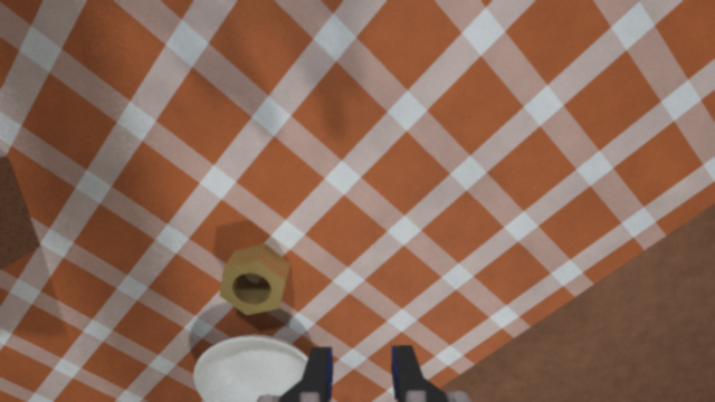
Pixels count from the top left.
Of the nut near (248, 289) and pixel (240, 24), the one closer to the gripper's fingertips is the nut near (248, 289).
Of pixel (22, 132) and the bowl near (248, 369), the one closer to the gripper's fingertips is the bowl near (248, 369).
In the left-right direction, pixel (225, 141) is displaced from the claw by 7.9 centimeters left.
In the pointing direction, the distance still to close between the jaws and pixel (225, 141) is 8.5 centimeters.
